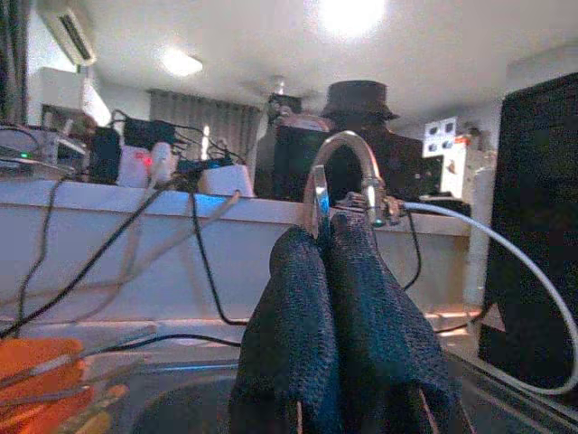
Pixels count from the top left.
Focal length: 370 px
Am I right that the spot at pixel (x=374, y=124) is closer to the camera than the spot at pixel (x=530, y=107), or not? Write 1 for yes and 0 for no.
0
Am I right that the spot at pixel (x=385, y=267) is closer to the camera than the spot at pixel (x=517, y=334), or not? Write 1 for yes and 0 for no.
1
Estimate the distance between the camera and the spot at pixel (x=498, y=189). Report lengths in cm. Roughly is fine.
About 55 centimetres.
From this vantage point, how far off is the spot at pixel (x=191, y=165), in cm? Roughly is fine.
About 55 centimetres.
